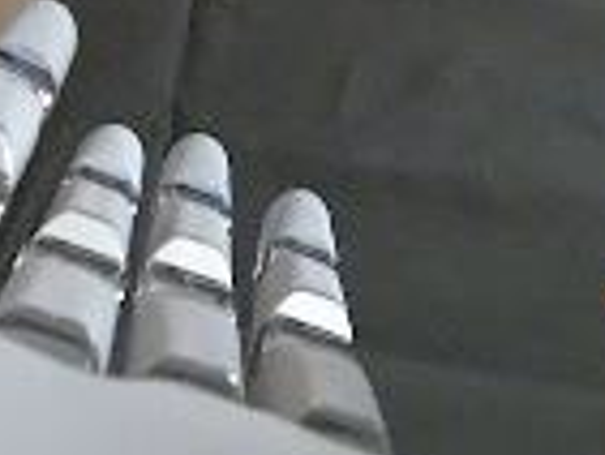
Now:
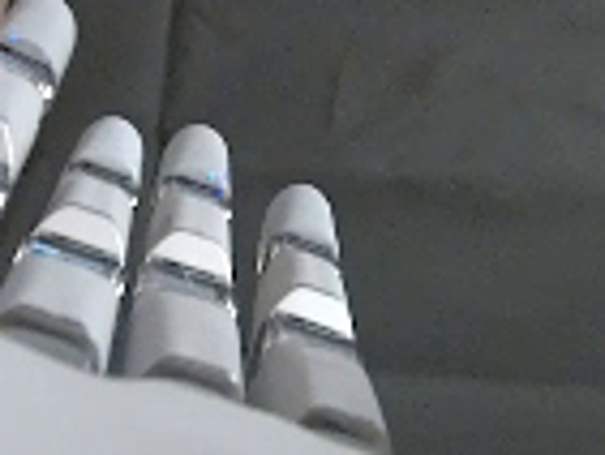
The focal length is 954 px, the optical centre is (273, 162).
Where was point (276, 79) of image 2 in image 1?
[287, 70]
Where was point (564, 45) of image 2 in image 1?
[572, 57]
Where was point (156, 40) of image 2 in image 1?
[177, 21]
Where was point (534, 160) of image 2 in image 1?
[529, 166]
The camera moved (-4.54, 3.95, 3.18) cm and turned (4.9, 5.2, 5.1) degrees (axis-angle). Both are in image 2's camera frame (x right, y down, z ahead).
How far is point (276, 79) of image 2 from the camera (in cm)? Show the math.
Same point in image 1: (287, 70)
Lens distortion: small, but non-square pixels can throw off triangulation
Depth by eye ≈ 50.3 cm
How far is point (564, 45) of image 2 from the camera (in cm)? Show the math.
Same point in image 1: (572, 57)
Lens distortion: small, but non-square pixels can throw off triangulation
Depth by eye ≈ 53.4 cm
